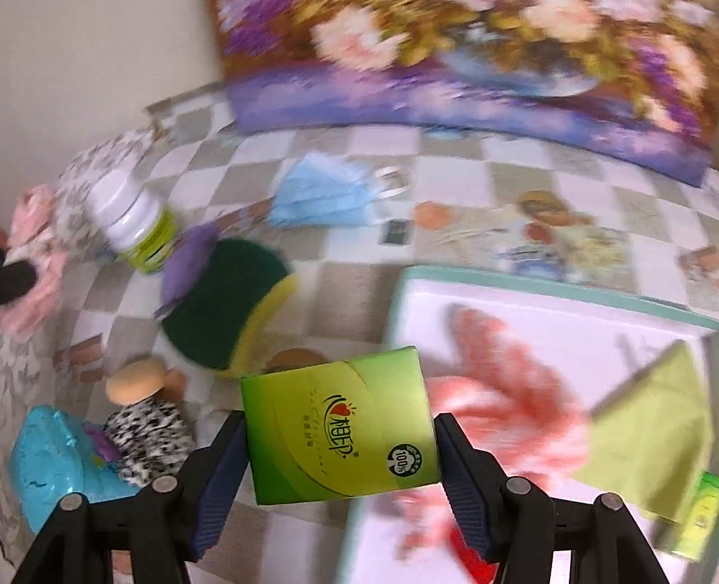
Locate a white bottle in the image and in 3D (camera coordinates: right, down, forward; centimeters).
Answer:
(134, 226), at (-17.2, -5.5, 22.1)

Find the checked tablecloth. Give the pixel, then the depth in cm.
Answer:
(332, 235), 27.1 cm

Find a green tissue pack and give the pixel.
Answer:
(340, 427)

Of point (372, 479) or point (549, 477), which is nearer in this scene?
point (372, 479)

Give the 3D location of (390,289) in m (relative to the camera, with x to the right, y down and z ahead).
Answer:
(0.022, -0.002, 0.242)

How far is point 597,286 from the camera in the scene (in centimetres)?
22.0

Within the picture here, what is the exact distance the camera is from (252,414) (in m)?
0.104

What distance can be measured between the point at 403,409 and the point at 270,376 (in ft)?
0.147

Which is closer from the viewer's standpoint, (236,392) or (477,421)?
(477,421)

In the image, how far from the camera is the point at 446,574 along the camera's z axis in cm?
14.6

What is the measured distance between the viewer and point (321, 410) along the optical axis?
0.340 ft

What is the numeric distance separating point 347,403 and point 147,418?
173 mm

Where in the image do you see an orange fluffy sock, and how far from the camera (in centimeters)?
(505, 396), 16.5 centimeters

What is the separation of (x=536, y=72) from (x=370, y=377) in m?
0.331

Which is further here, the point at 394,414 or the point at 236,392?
the point at 236,392

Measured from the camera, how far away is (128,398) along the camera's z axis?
7.47 inches

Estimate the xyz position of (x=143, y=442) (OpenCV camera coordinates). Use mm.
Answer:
(-144, 98, 179)

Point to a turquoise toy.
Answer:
[47,452]

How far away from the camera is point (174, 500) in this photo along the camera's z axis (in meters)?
0.061

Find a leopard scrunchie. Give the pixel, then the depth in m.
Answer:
(150, 427), 0.183 m

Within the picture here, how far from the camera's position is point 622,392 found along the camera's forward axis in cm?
17.8

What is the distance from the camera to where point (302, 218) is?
26.7 centimetres

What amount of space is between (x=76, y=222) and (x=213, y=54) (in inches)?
12.19
